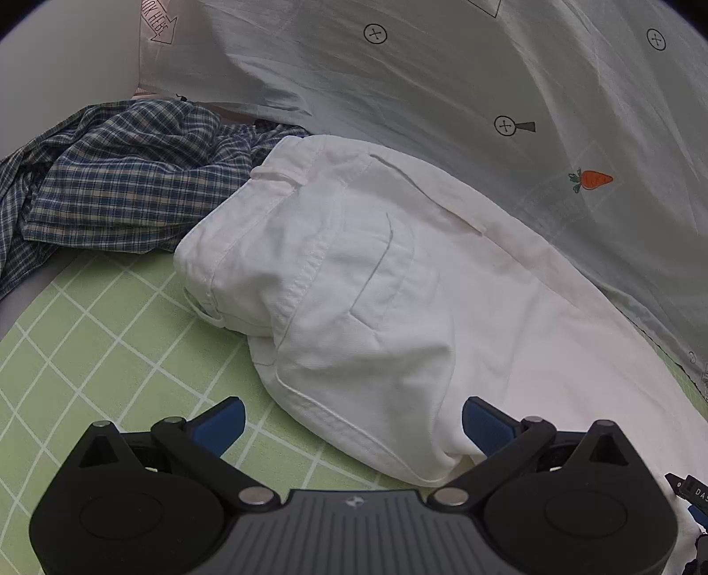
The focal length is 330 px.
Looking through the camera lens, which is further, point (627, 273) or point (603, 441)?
point (627, 273)

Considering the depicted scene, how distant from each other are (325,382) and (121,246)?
172 millimetres

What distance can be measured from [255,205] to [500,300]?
0.206 m

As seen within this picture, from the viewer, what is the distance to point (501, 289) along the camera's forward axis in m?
0.273

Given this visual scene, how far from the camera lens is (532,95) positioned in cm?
27.3

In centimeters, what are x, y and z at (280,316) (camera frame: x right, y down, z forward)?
(-3.6, -0.2, 16.1)

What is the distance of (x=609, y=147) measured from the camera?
0.918 ft

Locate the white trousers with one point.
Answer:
[376,288]

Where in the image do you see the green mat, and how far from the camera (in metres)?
(111,336), 0.178 metres

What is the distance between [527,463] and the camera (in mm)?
71

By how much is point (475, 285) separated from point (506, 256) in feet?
0.216

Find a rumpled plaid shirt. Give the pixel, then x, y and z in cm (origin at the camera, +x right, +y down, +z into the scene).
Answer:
(115,177), at (-15.9, -9.7, 16.5)

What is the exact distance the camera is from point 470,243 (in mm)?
284

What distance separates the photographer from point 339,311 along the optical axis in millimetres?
162

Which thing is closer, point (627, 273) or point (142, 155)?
point (142, 155)

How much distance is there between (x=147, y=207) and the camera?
0.183 meters

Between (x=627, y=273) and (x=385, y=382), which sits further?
(x=627, y=273)

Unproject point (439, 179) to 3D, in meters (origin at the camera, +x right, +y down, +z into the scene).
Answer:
(0.076, -0.126, 0.269)

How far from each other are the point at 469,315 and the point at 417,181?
12.1 centimetres

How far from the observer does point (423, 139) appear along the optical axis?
369 mm
